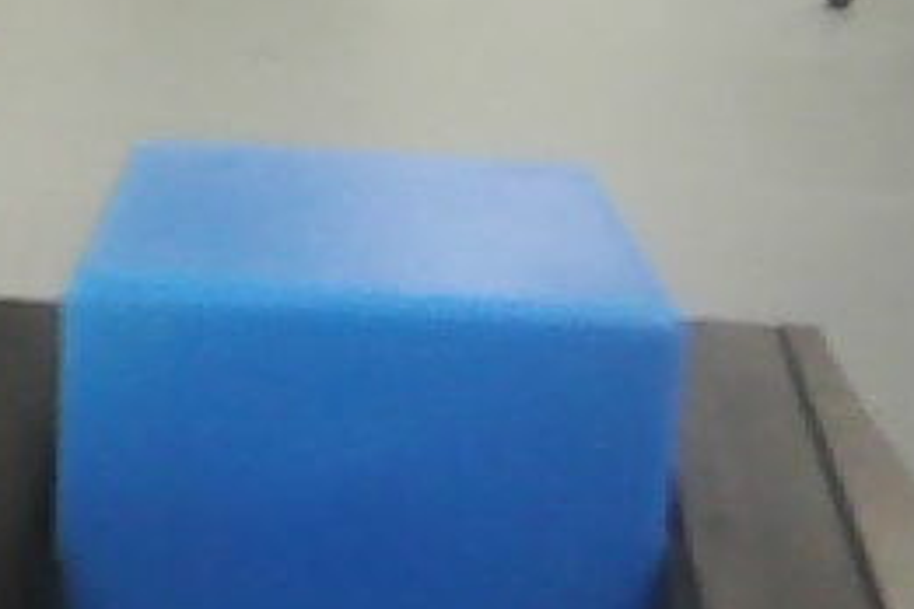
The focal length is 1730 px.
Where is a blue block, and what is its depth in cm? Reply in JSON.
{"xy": [369, 386], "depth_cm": 9.0}
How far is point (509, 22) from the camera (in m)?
2.918
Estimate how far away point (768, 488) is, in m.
0.095
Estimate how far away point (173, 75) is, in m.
2.647
